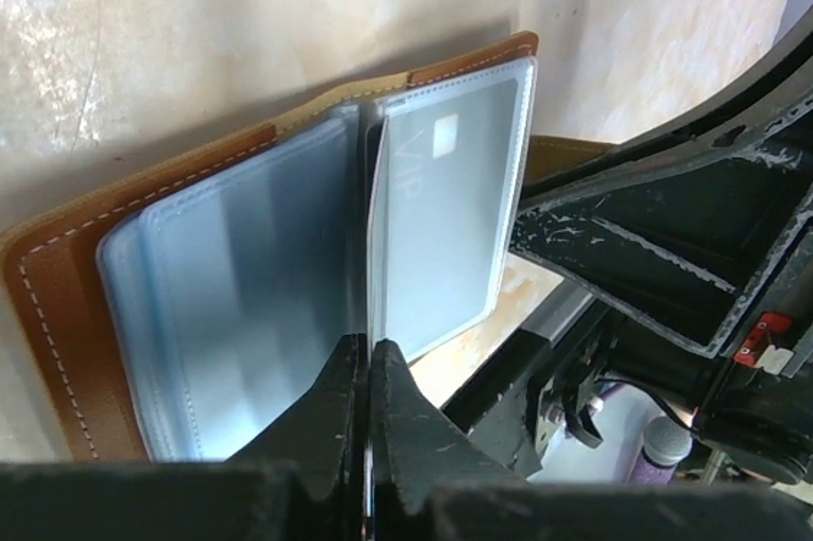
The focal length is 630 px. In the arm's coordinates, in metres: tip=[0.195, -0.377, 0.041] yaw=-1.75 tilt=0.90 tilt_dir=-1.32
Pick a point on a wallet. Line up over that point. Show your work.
Wallet: at (316, 231)
Going straight down, the gripper lands at: (320, 330)
Offset right in the image ≈ 0.000 m
Offset up in the image ≈ 0.027 m
Image right, in the arm's axes = (cos(yaw), sin(yaw)) = (cos(-1.75), sin(-1.75)) = (-0.178, -0.984)
Image up, in the arm's axes = (-sin(yaw), cos(yaw)) = (0.984, -0.178)
Move = offset right * image right + offset up * image up = 0.000 * (-0.178, -0.984) + 0.027 * (0.984, -0.178) = (0.027, -0.005) m
Target = tip + move = (0.195, -0.377) + (0.027, -0.005) = (0.222, -0.382) m
Length of the move = sqrt(0.027^2 + (-0.005)^2) = 0.027 m
Already lined up (within 0.02 m)? 0.027 >= 0.02, so no
